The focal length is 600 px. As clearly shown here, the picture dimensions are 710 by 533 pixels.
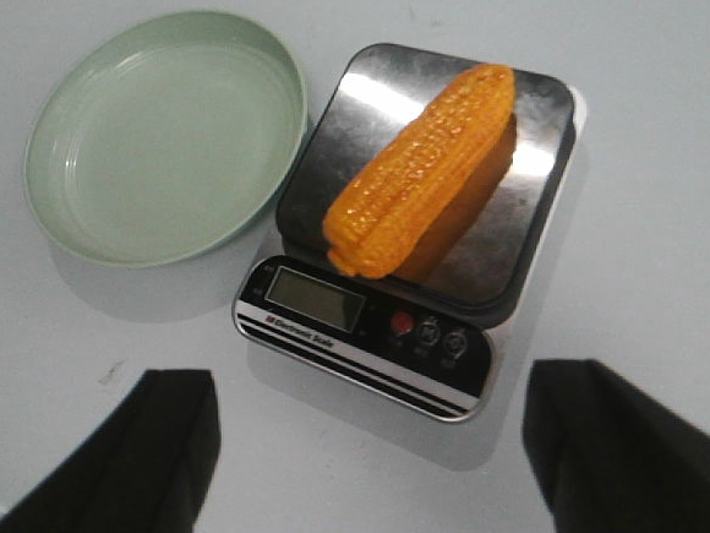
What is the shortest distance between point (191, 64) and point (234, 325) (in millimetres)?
209

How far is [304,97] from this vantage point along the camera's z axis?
37.4 centimetres

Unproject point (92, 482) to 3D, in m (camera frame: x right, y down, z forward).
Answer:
(-0.036, 0.029, 0.084)

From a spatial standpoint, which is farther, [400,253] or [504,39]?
[504,39]

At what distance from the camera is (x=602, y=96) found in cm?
36.6

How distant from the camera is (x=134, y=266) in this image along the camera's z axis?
0.360 m

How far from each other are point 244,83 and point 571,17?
0.732 feet

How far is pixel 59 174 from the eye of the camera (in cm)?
41.5

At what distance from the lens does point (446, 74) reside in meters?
0.348

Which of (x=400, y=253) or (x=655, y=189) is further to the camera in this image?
(x=655, y=189)

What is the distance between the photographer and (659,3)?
383 millimetres

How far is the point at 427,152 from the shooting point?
0.946 ft

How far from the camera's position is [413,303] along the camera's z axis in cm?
31.7

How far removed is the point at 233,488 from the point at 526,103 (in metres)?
0.263

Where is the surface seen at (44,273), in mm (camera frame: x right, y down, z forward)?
(-206, 5, 406)

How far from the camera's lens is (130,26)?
0.477 meters

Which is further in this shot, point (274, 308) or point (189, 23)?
point (189, 23)

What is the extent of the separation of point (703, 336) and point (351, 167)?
202 millimetres

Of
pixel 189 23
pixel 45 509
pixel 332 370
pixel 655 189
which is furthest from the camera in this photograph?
pixel 189 23

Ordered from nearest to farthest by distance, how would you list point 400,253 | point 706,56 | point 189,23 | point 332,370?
1. point 400,253
2. point 332,370
3. point 706,56
4. point 189,23

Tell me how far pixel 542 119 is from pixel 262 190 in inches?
6.79

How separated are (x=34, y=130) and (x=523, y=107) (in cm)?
32.3

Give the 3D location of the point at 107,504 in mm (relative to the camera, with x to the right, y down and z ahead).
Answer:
(-32, 31, 81)
